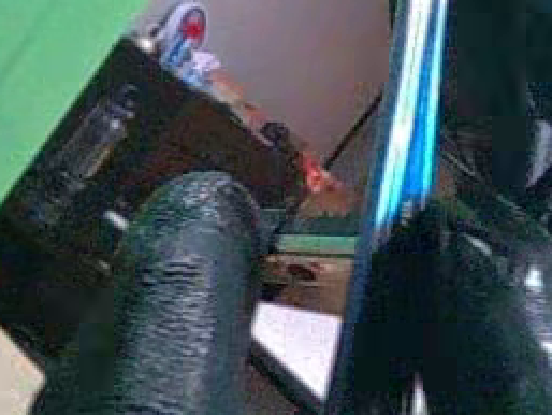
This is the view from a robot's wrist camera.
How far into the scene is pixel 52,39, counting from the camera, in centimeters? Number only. 54.7
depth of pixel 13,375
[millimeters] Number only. 522
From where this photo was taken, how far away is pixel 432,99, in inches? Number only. 3.5
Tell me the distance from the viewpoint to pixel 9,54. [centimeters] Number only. 52.3
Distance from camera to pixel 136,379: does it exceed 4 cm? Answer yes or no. yes
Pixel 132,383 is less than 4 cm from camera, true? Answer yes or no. no
